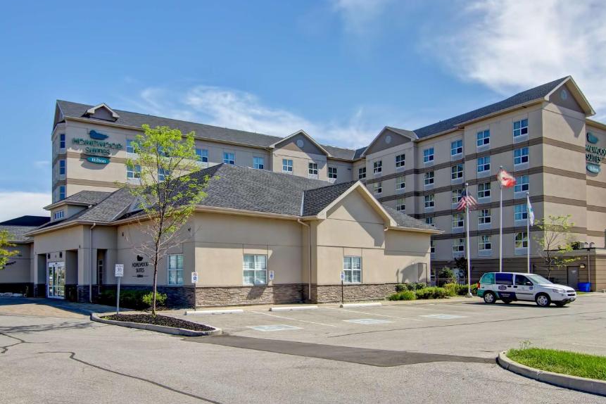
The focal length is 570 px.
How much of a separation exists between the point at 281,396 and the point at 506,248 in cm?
4903

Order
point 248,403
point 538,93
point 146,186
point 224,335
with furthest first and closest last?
point 538,93 > point 146,186 > point 224,335 > point 248,403

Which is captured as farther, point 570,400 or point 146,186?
point 146,186

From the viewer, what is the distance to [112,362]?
1199 cm

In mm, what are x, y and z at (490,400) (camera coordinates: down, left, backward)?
(2946, -2769, -8587)

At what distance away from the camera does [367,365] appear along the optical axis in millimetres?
11586

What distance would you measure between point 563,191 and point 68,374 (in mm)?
50745

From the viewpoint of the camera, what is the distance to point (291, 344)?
1549 centimetres

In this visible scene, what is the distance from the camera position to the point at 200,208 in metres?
25.5

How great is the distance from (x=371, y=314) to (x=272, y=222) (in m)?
7.21

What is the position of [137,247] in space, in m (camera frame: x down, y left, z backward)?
(2.37, 8.62, -29.58)

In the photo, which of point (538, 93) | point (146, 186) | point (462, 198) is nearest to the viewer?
point (146, 186)

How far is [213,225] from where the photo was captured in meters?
26.5

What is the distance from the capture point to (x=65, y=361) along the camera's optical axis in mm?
11994

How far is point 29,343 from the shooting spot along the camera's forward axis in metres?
15.1

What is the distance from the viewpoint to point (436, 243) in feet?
201

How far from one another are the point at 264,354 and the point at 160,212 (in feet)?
35.9

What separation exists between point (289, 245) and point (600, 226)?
1657 inches

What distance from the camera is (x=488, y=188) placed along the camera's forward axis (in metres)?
56.4

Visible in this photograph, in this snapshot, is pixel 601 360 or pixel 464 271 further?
pixel 464 271

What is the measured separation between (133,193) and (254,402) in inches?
636

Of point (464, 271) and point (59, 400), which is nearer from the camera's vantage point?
point (59, 400)

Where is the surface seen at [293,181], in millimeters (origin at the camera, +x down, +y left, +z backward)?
(-1240, 576, -35546)
